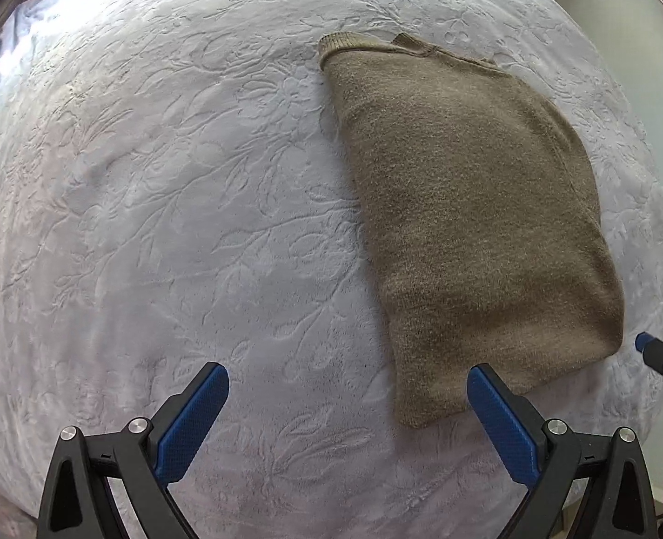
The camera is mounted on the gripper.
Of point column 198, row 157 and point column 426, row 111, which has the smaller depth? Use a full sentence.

In this photo, of point column 198, row 157 and point column 426, row 111, the one closer to the camera is point column 426, row 111.

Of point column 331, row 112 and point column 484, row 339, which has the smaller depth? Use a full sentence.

In this photo, of point column 331, row 112 and point column 484, row 339, the one closer to the camera is point column 484, row 339.

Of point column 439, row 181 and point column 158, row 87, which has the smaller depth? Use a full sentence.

In this photo, of point column 439, row 181 and point column 158, row 87, the one closer to the camera is point column 439, row 181.

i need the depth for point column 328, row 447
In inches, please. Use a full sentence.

The distance between the lens and point column 328, row 447 is 7.0 in.

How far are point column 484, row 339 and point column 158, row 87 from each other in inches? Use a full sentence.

Between point column 484, row 339 and point column 158, row 87, the distance is 14.2 in.

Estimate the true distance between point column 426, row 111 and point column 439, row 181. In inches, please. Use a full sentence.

Between point column 426, row 111 and point column 439, row 181, the distance is 2.1 in.

